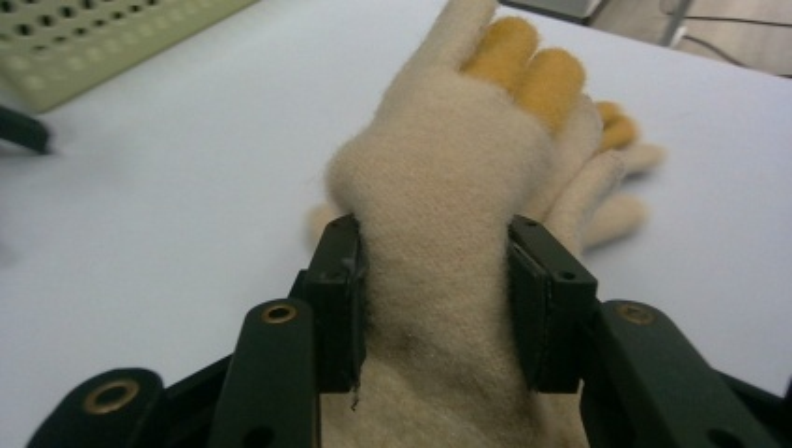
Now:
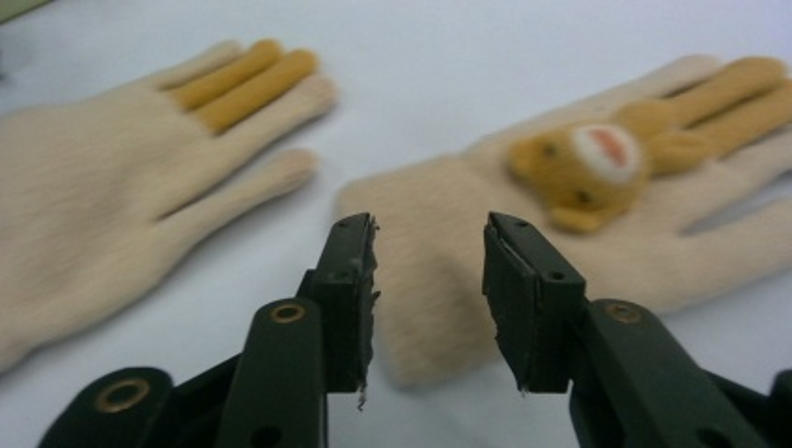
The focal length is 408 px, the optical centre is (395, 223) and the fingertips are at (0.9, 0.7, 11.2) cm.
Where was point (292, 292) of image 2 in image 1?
[284, 293]
